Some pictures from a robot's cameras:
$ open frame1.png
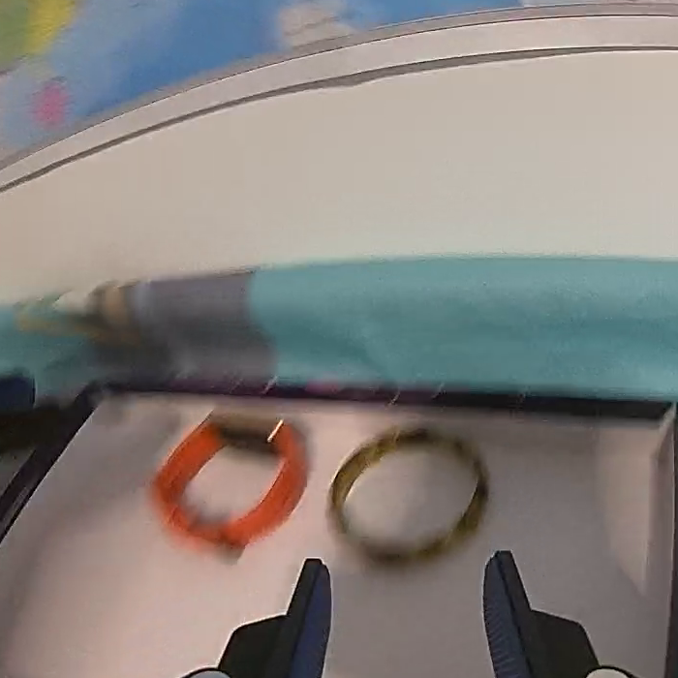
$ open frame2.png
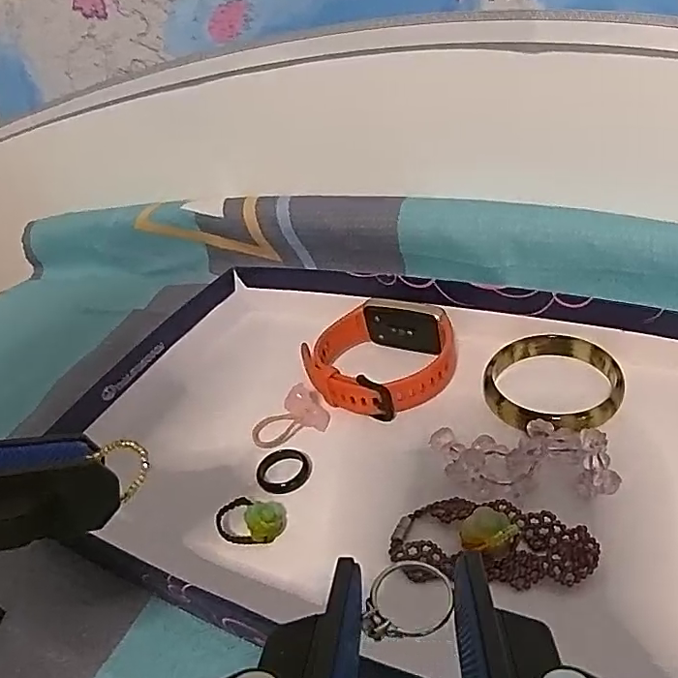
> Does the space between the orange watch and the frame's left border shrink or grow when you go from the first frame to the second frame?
Grow.
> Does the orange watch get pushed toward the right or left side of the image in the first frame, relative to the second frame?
Left.
